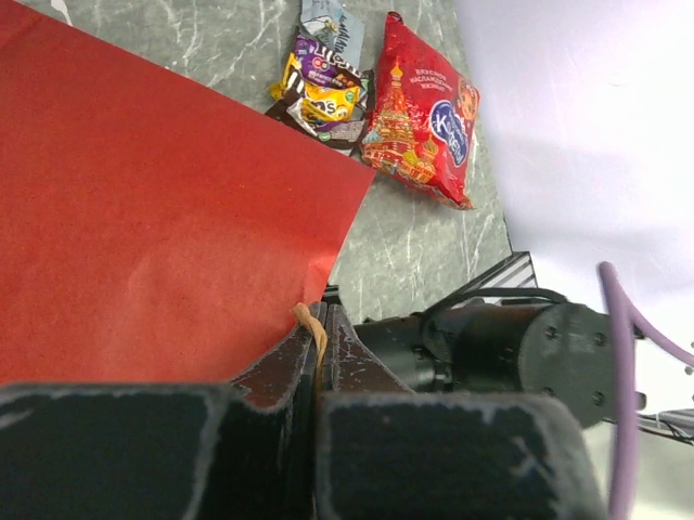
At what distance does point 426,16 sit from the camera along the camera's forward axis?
66.6 centimetres

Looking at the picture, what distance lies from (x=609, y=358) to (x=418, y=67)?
473 millimetres

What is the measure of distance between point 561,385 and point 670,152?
1.977 ft

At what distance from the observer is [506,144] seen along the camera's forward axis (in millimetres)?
782

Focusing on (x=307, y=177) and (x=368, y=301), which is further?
(x=368, y=301)

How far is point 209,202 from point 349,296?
37.2 centimetres

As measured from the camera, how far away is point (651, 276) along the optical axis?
683mm

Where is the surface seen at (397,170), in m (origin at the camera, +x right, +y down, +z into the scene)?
(0.065, -0.116, 0.533)

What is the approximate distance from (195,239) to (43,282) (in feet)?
0.187

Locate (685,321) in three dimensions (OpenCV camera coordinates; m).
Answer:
(0.541, 0.093, 0.668)

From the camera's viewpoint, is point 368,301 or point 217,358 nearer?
point 217,358

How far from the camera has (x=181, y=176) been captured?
17.5cm

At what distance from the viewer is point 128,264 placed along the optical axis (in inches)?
6.35

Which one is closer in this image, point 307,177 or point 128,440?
point 128,440

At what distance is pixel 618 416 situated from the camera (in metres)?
0.195

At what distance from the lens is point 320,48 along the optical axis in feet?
1.614

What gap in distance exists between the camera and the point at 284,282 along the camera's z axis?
0.531ft

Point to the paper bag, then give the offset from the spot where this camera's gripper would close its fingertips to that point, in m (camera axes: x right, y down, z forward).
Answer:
(163, 206), offset (-0.075, -0.042, 0.021)
